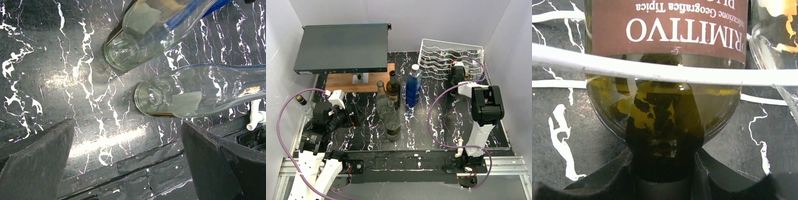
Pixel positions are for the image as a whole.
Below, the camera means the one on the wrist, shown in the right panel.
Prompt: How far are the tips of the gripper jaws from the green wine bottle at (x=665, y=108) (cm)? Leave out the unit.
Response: 6.7

